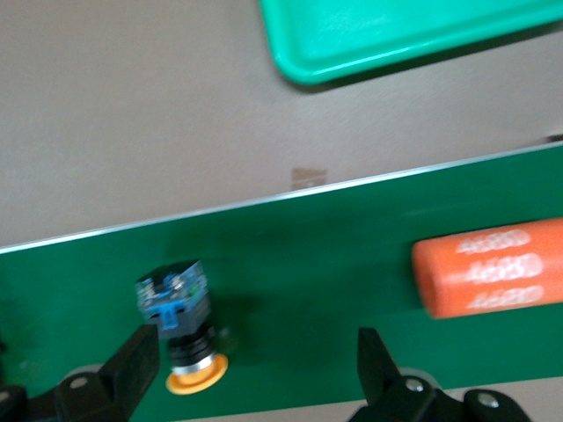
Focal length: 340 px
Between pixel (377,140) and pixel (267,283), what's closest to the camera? pixel (267,283)
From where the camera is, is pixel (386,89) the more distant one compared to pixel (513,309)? yes
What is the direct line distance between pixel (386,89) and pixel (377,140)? 4.0 cm
